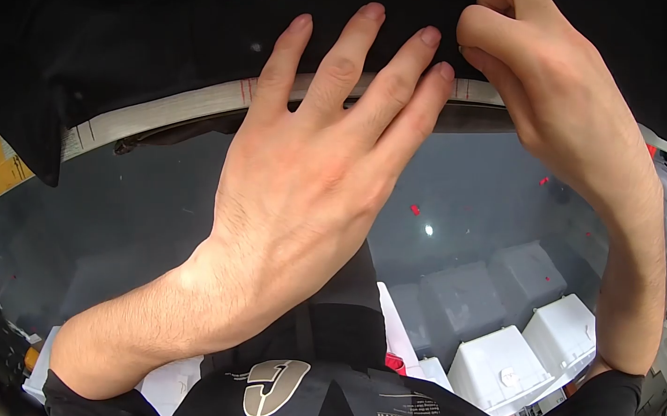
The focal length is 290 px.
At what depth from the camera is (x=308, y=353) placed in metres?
0.364

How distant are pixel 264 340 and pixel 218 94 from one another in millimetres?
373

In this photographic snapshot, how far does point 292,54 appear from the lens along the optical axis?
0.116 m

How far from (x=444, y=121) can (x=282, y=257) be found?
211 mm

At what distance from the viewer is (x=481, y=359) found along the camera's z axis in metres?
1.787

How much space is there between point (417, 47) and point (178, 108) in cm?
12.6

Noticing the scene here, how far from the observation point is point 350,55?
0.354ft

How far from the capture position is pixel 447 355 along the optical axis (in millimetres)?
2075

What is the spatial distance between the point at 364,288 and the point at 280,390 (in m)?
0.304

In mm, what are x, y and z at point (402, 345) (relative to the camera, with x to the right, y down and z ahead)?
(286, 563, 1068)

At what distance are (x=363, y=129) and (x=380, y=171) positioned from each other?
20mm

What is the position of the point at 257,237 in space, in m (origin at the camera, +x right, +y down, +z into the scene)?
(-0.032, 0.012, 0.119)

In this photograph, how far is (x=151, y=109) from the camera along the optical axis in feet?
0.426

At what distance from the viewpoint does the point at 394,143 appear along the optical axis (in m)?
0.126

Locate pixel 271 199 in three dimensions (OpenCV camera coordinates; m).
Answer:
(-0.026, -0.004, 0.117)

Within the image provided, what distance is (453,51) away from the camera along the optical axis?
13.7cm

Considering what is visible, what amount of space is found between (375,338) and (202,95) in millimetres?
439

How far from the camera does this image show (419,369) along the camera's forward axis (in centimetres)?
97.0
